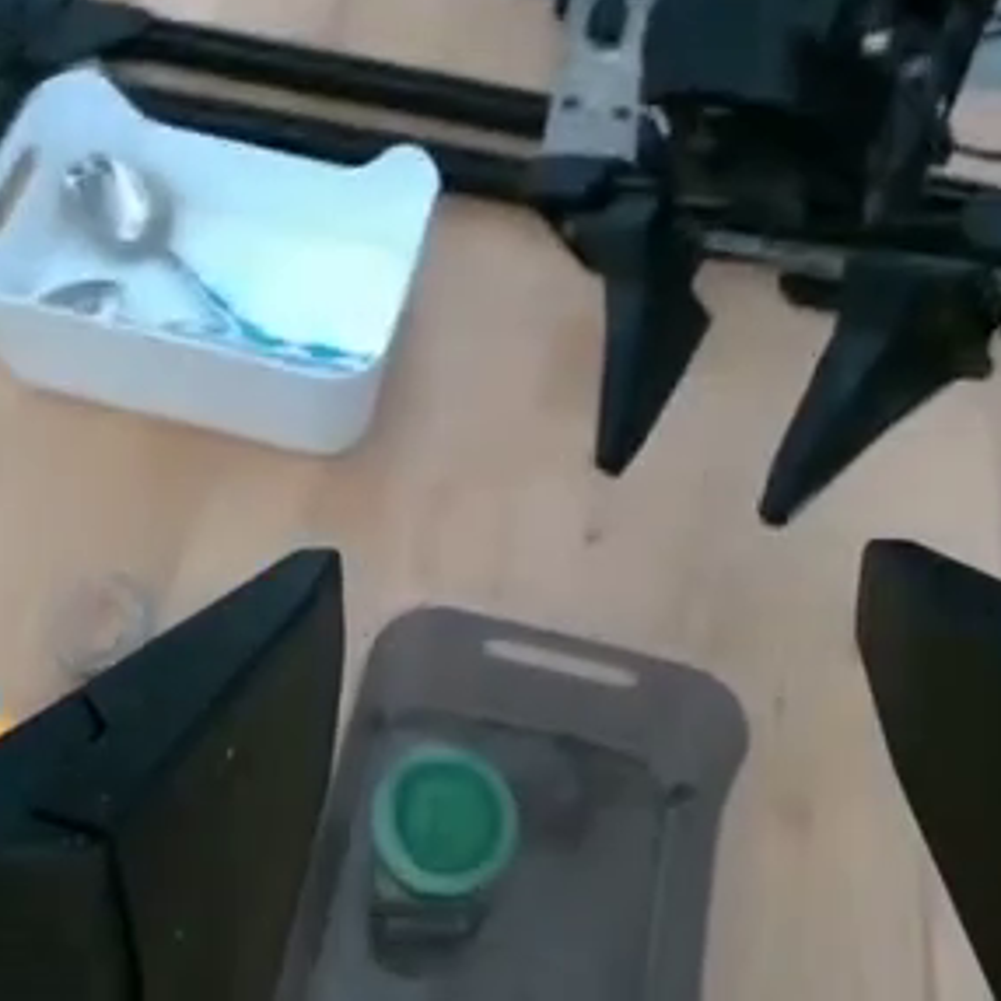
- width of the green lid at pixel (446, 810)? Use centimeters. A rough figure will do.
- around 4 centimeters
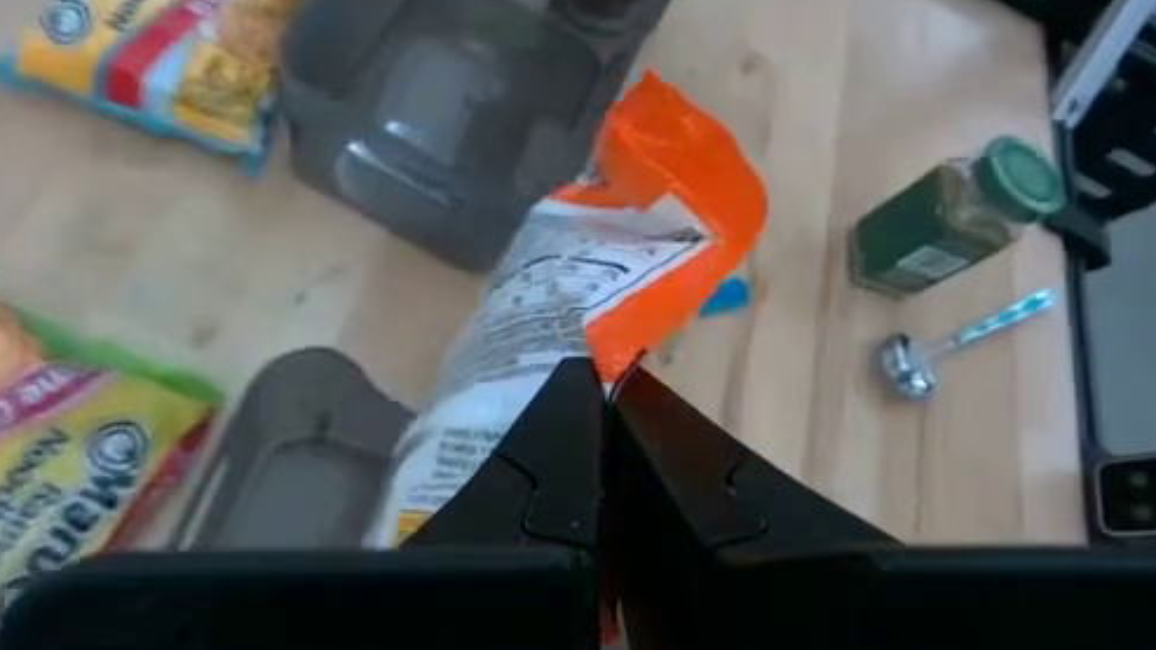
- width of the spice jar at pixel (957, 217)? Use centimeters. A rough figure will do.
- around 5 centimeters
